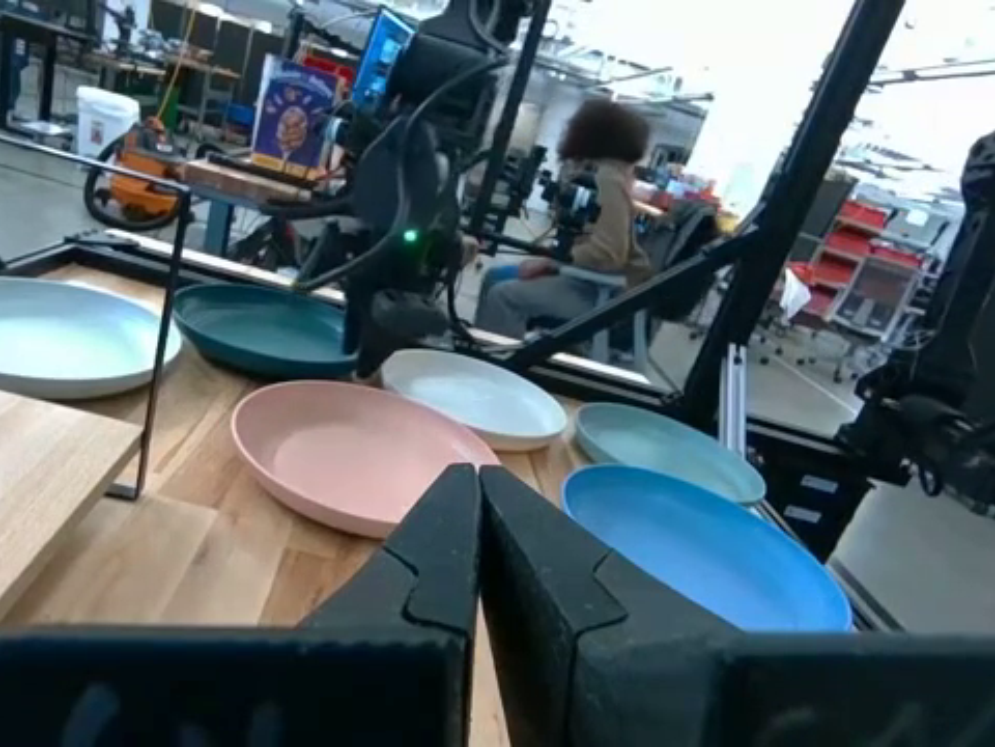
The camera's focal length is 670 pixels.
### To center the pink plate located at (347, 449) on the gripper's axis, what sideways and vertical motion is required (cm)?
The alignment correction needed for the pink plate located at (347, 449) in the gripper's frame is 7.1 cm to the left and 17.7 cm down.

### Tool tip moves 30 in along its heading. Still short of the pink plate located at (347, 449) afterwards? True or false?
False

